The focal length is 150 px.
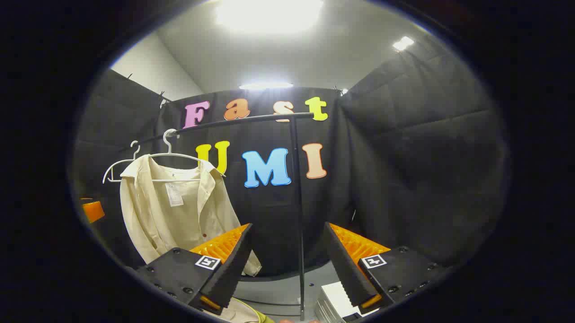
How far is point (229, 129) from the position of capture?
3.368ft

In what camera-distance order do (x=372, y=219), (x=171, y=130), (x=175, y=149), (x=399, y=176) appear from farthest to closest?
(x=175, y=149), (x=372, y=219), (x=399, y=176), (x=171, y=130)

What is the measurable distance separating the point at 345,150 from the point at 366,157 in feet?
0.76

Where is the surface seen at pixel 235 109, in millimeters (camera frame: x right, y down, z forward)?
(-443, -524, 1056)

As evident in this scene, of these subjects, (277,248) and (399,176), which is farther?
(277,248)

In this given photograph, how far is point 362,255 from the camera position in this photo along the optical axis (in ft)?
0.23

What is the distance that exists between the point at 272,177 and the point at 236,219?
0.55 m

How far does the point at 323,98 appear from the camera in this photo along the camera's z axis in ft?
3.80

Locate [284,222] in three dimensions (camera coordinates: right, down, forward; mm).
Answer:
(-33, 488, 982)

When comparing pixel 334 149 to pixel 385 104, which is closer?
pixel 385 104

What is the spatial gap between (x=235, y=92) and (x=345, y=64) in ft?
7.12

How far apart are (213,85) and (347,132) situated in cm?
298.2

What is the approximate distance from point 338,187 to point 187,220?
996 mm

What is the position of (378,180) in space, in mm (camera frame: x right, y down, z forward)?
(520, 103, 706)

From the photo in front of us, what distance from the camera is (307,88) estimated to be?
1174 mm

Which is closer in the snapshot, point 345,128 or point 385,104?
point 385,104

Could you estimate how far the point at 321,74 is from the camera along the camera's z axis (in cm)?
223.3

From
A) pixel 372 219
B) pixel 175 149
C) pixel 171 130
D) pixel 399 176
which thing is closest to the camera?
pixel 171 130

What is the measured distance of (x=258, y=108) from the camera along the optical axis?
3.574ft

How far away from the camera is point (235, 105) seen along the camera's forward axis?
1.06 m

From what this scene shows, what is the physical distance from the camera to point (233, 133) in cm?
102.7

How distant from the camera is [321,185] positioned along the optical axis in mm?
1053

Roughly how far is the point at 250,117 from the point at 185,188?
0.35 metres
